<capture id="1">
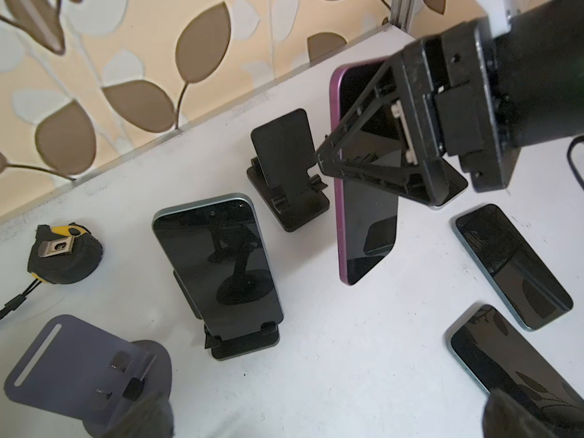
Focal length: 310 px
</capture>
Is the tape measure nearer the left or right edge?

Left.

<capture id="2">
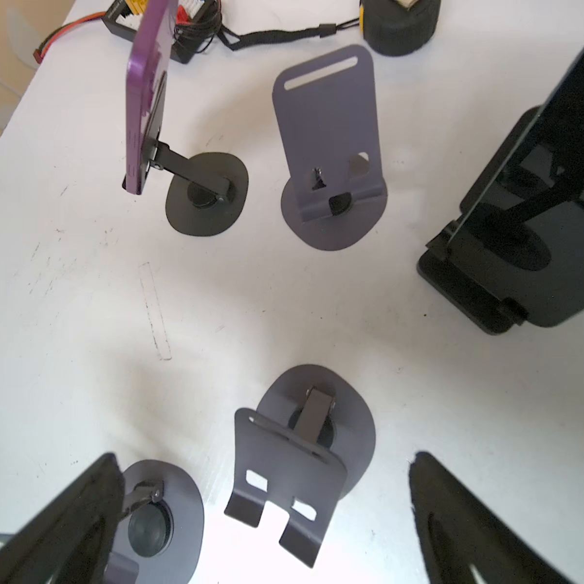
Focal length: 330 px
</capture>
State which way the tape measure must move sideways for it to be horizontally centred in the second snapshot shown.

Left.

